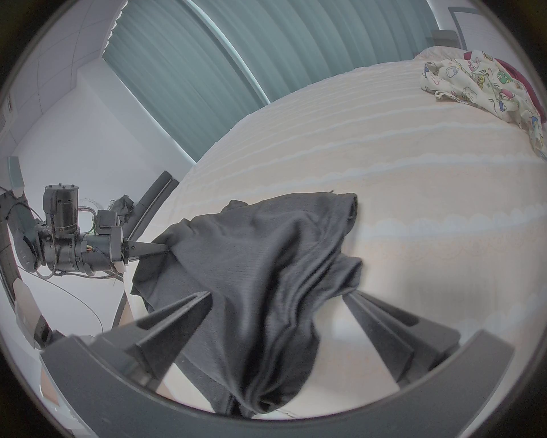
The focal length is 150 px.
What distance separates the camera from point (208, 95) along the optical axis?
125.3cm

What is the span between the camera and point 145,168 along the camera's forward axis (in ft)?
5.242

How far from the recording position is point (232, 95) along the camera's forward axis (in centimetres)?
122.7

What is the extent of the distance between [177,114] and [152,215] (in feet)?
4.514

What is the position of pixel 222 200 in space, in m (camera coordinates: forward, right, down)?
(0.280, -0.099, -0.037)

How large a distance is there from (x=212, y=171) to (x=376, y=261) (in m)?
0.515

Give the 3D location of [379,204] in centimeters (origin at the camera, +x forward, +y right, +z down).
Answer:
(11.3, 9.4, -1.3)

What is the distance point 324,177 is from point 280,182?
0.066m

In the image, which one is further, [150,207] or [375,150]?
[150,207]

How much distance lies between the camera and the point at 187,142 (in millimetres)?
1870

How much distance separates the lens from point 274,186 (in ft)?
0.704

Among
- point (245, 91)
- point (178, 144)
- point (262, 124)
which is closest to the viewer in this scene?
point (262, 124)

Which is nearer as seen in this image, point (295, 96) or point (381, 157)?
point (381, 157)

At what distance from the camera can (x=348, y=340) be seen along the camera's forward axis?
7.0cm

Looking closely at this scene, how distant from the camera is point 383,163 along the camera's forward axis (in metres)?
0.133

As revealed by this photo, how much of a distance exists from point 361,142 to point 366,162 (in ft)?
0.164

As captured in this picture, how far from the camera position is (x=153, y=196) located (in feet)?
5.416

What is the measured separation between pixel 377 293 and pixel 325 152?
7.49 inches

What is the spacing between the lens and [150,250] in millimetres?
192

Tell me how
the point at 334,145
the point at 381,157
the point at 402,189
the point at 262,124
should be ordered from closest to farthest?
the point at 402,189
the point at 381,157
the point at 334,145
the point at 262,124

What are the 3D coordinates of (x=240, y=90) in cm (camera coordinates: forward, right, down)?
(116.7, -32.4, -128.9)

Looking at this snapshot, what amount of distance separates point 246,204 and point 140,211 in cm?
208.0

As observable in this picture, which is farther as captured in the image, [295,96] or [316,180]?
[295,96]
